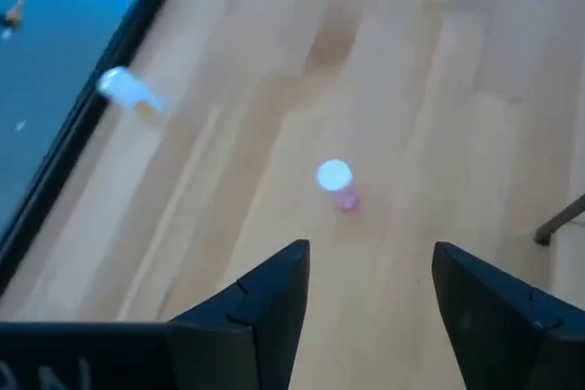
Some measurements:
> In a left-right flipped copy of this picture, which side would the small white-capped bottle at [125, 90] be on relative to the round white cap at [334, 174], left or right?
right
> If this image were projected onto a thin translucent screen, which side of the small white-capped bottle at [125, 90] would the round white cap at [334, 174] seem to be on, right or left, to someone standing behind the screen?
left
